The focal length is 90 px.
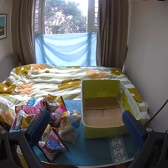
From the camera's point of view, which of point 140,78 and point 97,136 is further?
point 140,78

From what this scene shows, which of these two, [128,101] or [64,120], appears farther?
[128,101]

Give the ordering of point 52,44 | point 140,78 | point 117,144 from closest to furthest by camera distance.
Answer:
point 117,144, point 140,78, point 52,44

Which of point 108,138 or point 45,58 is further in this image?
point 45,58

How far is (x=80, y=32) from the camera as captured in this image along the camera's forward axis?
1.395 metres

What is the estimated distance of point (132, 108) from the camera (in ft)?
1.145

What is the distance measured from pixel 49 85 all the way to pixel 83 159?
36.08 inches

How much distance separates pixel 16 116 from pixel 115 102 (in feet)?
1.965

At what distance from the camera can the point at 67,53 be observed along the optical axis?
1.572 metres

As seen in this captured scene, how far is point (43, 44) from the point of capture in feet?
4.672

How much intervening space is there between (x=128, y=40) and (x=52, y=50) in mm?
1449

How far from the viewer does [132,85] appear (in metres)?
0.970

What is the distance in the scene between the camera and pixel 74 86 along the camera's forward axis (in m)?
0.953

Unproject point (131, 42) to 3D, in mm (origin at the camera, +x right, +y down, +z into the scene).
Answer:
(787, -703, 1122)

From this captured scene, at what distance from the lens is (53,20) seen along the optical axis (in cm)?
120.9

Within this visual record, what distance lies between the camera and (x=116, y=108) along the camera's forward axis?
1.543 ft

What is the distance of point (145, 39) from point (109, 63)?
862 mm

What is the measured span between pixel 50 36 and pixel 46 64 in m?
0.580

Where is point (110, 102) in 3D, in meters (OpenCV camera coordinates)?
(0.172, 0.115, 0.518)

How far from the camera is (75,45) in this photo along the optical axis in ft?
4.927

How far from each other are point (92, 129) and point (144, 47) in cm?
115.6

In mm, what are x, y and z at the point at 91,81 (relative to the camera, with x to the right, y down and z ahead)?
(44, -12, 503)

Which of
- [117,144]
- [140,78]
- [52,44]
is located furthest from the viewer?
[52,44]
